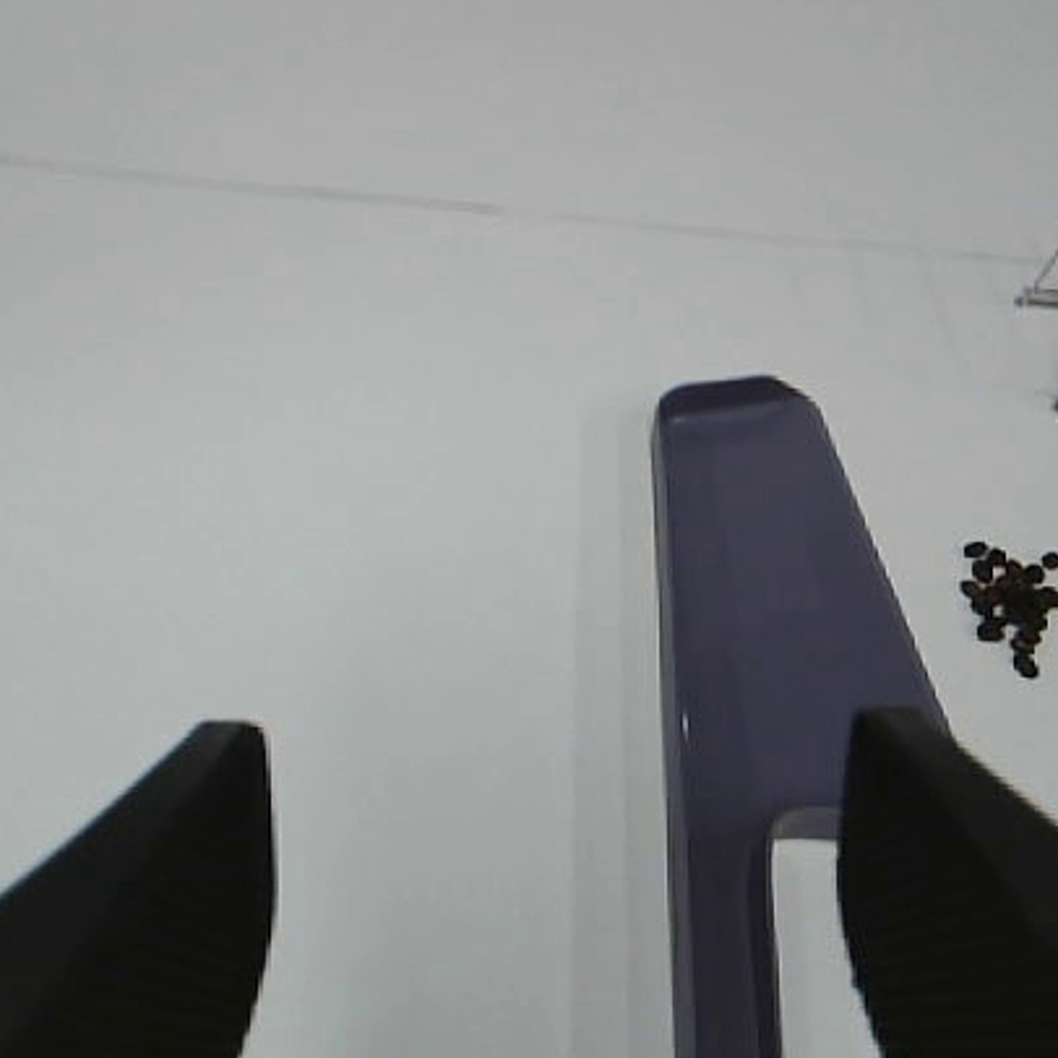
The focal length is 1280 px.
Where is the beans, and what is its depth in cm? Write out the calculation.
Pixel: (1033, 603)
Edge pixels: (963, 548), (1049, 623)
Size in the image = √((1049 - 963)² + (623 - 548)²) = 114 px
Real size ≈ 4.5 cm
Depth = focal length · real size / size in the image = 1280 · 4.5 / 114 = 50.5 cm
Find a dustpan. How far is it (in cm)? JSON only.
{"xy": [751, 684], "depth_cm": 47.7}
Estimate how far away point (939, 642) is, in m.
0.506
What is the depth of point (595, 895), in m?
0.416
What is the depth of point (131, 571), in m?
0.471
